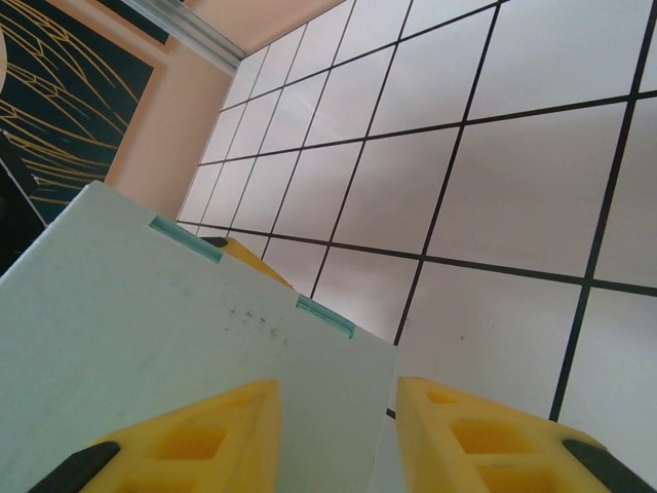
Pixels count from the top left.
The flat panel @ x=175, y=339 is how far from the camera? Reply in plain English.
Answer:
0.095 m or so.
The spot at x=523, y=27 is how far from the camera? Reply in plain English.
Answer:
0.273 m or so.
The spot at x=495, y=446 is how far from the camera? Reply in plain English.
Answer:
0.071 m or so.
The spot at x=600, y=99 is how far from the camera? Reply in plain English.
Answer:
0.219 m or so.
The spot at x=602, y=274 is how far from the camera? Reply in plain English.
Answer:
0.190 m or so.
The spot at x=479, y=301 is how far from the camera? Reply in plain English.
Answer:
0.231 m or so.
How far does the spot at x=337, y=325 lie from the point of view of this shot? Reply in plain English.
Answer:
Looks like 0.120 m.
